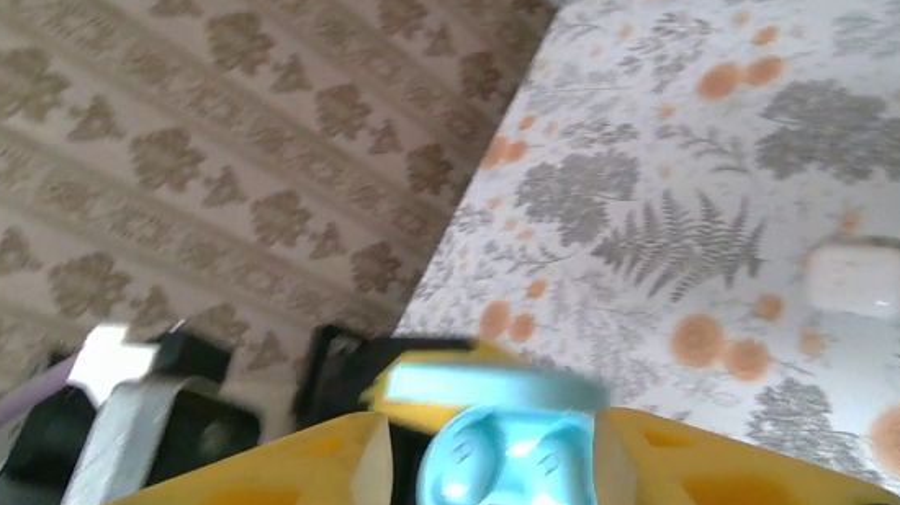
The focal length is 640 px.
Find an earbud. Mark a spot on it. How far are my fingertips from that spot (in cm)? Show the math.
Where the fingertips would meet: at (492, 438), depth ≈ 9.3 cm
Earbud: at (470, 464), depth ≈ 17.2 cm
Forward = object depth - fingertip depth = 17.2 - 9.3 = 7.9 cm
Right of the fingertips ≈ -0.5 cm
Down from the fingertips ≈ 3.7 cm
Total distance = √(forward² + right² + down²) = √(7.9² + (-0.5)² + 3.7²) = 8.7 cm
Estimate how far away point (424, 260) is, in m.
0.834
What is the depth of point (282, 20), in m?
0.686
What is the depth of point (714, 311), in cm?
47.2
